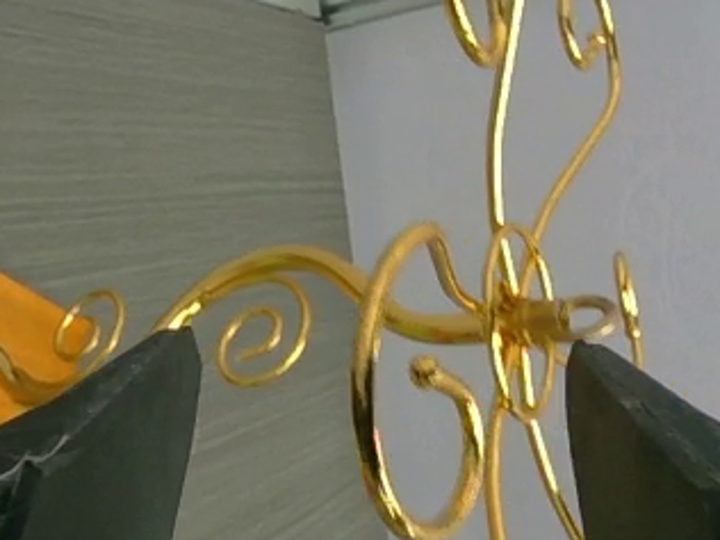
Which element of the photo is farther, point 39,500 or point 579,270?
point 579,270

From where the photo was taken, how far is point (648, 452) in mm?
100

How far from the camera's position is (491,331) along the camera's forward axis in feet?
0.813

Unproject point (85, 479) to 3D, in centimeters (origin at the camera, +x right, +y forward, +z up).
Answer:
(-2.9, 9.6, -2.2)

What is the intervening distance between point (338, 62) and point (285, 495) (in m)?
0.416

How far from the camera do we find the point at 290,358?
27.71 inches

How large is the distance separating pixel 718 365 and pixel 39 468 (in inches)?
28.31

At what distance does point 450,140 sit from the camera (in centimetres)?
82.0

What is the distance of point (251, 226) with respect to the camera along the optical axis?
68.2 cm

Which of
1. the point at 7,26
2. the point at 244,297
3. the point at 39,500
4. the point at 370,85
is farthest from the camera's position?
the point at 370,85

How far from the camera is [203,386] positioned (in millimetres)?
618

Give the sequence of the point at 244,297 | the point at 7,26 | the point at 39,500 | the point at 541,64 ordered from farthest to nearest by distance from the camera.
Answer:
the point at 541,64 > the point at 244,297 > the point at 7,26 > the point at 39,500

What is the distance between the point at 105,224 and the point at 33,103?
84 mm

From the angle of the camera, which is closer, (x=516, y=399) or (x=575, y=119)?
(x=516, y=399)

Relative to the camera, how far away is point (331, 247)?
0.778 metres

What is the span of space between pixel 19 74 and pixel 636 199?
491mm

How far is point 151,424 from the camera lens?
12.1cm

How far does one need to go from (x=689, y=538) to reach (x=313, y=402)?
0.653 meters

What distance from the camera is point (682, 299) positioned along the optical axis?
73.4cm

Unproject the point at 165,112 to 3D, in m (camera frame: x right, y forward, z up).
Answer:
(-0.132, 0.608, 0.107)

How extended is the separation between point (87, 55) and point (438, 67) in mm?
362

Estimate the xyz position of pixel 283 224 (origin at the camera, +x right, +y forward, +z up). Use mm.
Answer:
(-60, 718, 37)
